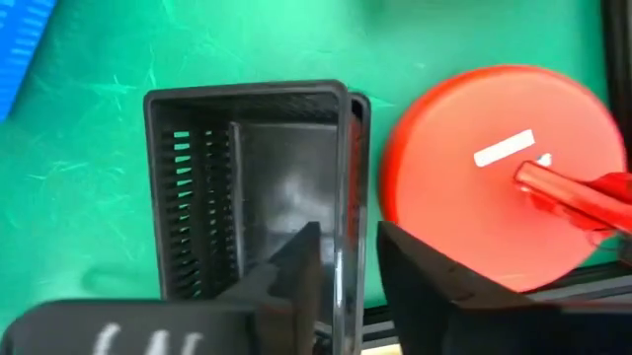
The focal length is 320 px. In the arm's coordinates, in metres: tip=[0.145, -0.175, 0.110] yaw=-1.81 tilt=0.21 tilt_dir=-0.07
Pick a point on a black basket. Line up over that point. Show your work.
Black basket: pixel (257, 187)
Spot straight below the gripper: (344, 211)
Gap right in the picture ≈ -0.057 m
Gap up in the picture ≈ -0.005 m (measured parallel to the ground, though from here the point appears above the landing spot)
Picture right, in the arm's axes = (cos(yaw), sin(yaw)) = (cos(-1.81), sin(-1.81)) = (-0.237, -0.972)
Picture up, in the arm's axes = (-sin(yaw), cos(yaw)) = (0.972, -0.237)
Move = gap right * picture right + gap up * picture up = -0.057 * (-0.237, -0.972) + (-0.005) * (0.972, -0.237) = (0.009, 0.057) m
New position = tip + move = (0.145, -0.175) + (0.009, 0.057) = (0.154, -0.118) m
Length of the move = sqrt(0.009^2 + 0.057^2) = 0.058 m
Lined up before the move (within 0.02 m)? 0.058 >= 0.02, so no
